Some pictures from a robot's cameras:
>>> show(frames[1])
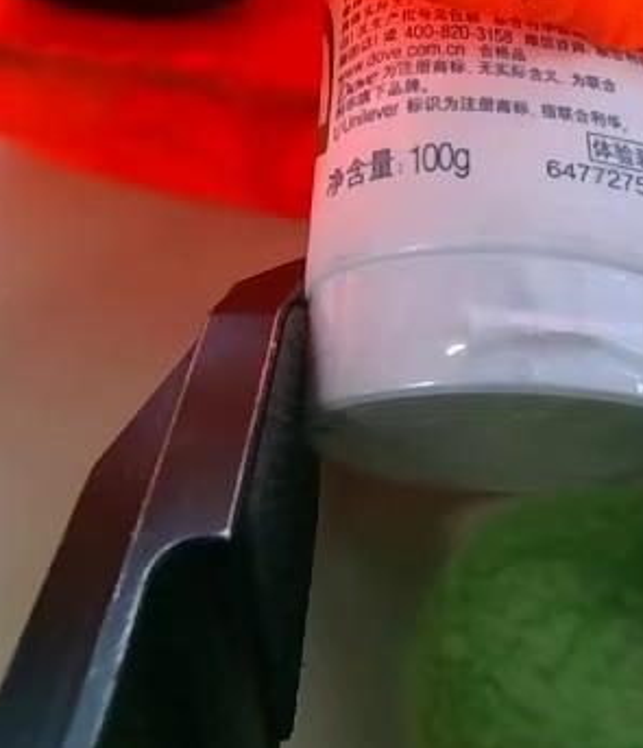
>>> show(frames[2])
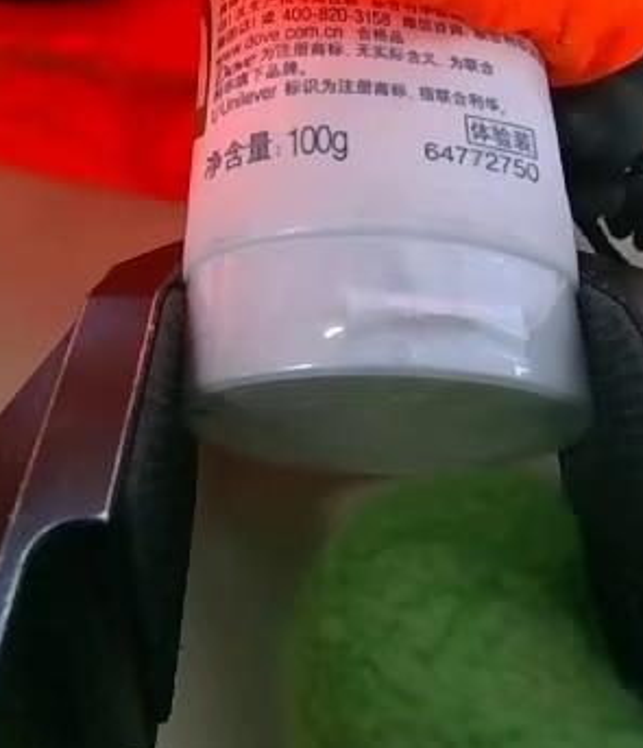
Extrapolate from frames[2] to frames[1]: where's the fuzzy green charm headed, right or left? right
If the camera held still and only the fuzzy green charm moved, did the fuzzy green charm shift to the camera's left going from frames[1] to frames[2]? yes
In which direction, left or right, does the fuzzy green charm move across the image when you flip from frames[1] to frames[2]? left
